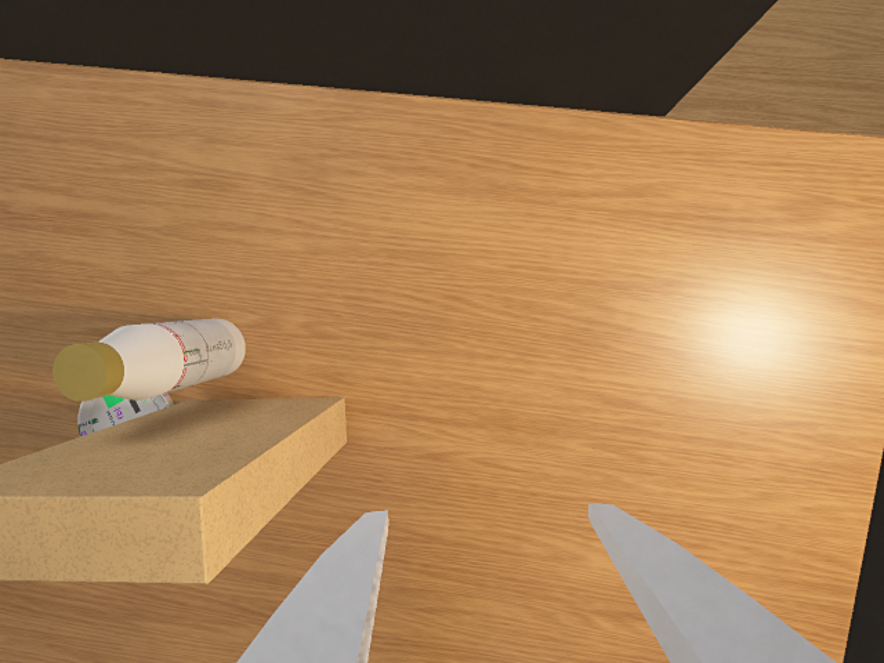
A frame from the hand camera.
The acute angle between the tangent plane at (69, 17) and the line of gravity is 0 deg.
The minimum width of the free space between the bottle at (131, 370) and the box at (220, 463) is 18 millimetres.
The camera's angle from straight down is 6 deg.
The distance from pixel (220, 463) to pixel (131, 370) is 91 millimetres.
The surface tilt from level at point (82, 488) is 90 deg.
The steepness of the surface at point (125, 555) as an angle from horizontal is 0 deg.
